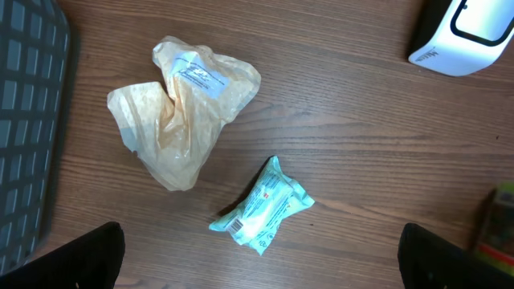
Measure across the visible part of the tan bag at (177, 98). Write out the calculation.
Real size ~ 16.0 cm
Edges: (138, 157), (211, 50)
Apparent size = sqrt((211 - 138)**2 + (157 - 50)**2) = 130 px
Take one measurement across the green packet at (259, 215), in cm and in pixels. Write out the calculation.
Real size ~ 11.3 cm
Edges: (236, 242), (293, 179)
Apparent size = sqrt((293 - 236)**2 + (242 - 179)**2) = 85 px
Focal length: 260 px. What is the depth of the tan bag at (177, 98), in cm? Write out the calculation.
Distance = focal length * real size / apparent size = 260 * 16.0 / 130 = 32.0 cm
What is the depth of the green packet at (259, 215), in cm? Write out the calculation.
Distance = focal length * real size / apparent size = 260 * 11.3 / 85 = 34.6 cm
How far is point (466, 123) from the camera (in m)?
0.391
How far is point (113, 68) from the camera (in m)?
0.354
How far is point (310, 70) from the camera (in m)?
0.371
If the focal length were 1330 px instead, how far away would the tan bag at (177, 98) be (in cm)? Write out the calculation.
Distance = focal length * real size / apparent size = 1330 * 16.0 / 130 = 163.7 cm
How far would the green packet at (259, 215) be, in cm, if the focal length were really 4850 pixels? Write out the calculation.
Distance = focal length * real size / apparent size = 4850 * 11.3 / 85 = 644.8 cm
